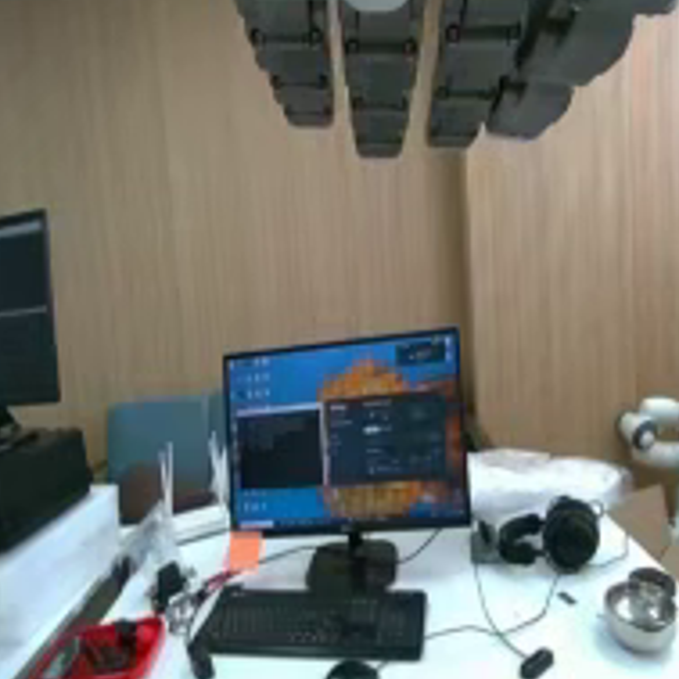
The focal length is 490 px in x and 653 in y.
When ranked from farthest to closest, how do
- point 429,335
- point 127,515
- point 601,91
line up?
point 601,91, point 127,515, point 429,335

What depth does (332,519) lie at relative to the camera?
1.10 m

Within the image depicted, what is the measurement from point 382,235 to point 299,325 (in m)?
0.60

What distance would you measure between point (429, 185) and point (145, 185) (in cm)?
159.8

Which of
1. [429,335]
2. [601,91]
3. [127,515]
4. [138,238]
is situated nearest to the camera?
[429,335]

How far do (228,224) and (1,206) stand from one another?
1.29m

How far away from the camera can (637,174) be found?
2.55 m

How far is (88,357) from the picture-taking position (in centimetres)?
286.7

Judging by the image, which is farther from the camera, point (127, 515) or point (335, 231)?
point (335, 231)

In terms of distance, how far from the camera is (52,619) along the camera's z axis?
1.10 metres

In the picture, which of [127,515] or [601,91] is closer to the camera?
[127,515]

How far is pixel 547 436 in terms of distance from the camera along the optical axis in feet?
8.49

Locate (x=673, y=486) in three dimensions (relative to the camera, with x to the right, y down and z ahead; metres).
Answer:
(1.766, 0.587, 2.539)

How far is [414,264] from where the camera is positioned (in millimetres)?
2774

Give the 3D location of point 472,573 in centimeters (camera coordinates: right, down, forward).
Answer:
(28.6, 37.9, 104.8)

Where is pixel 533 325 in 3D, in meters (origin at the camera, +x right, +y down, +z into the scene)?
(1.017, -0.057, 2.556)

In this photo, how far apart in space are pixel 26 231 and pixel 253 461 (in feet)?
2.07

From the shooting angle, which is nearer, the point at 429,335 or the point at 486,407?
the point at 429,335

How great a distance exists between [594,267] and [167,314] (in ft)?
7.70

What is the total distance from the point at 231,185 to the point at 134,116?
0.61m

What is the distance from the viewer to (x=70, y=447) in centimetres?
124.9

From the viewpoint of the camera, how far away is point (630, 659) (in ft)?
2.55

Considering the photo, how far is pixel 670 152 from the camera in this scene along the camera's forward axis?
2.55 m
